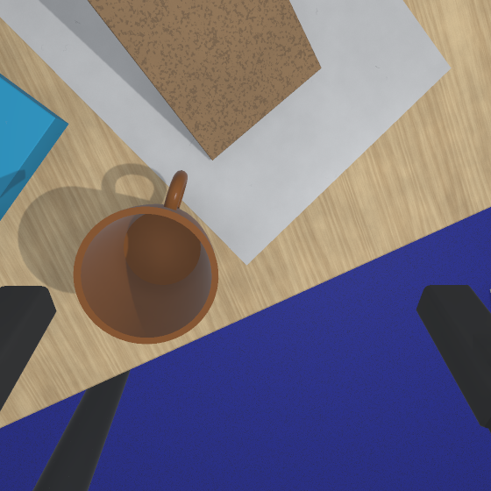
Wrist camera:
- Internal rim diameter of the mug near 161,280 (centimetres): 9
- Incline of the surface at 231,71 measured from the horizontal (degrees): 22
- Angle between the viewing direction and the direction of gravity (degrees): 12
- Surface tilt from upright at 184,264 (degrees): 90
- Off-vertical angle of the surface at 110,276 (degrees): 4
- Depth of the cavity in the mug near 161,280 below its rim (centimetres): 11
